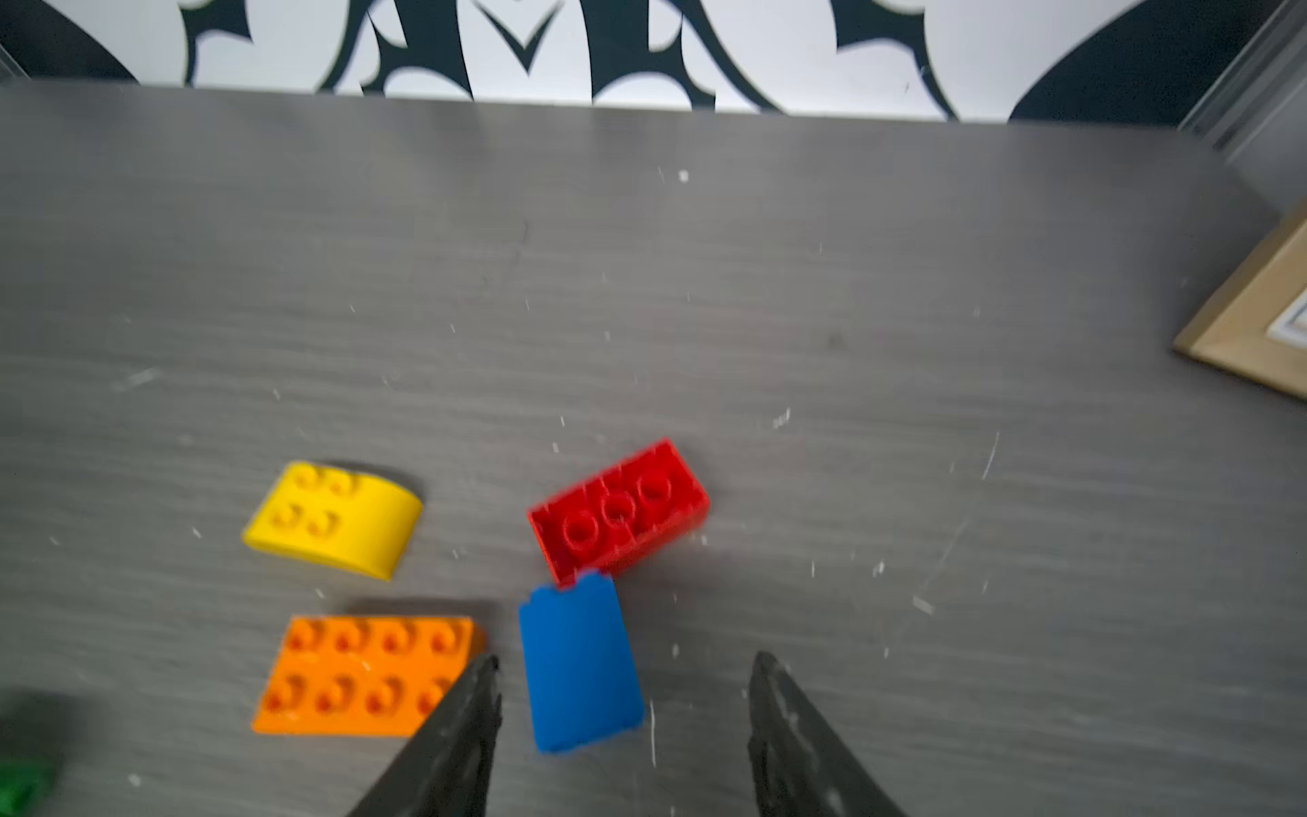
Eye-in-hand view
depth to the orange brick seen at (365, 676):
6 in.
estimated depth of the red plastic brick seen at (615, 517):
7 in.
depth of the blue plastic brick seen at (587, 702):
5 in.
